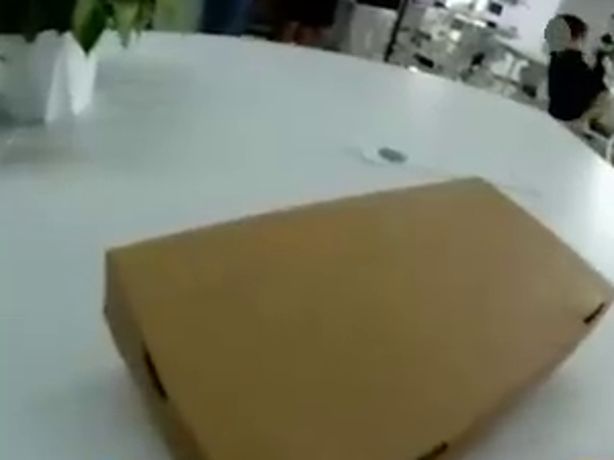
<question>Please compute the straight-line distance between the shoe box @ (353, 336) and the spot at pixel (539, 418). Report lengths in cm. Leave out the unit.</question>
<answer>19.2</answer>
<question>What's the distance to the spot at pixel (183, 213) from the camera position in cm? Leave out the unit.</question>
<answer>38.2</answer>
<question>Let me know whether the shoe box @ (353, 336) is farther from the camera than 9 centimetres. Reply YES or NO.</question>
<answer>YES</answer>
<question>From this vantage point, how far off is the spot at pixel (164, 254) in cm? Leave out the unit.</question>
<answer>20.0</answer>
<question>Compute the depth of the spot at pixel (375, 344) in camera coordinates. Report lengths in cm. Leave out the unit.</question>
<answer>17.9</answer>
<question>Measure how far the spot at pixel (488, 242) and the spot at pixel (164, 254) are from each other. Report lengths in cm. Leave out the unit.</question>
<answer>19.5</answer>
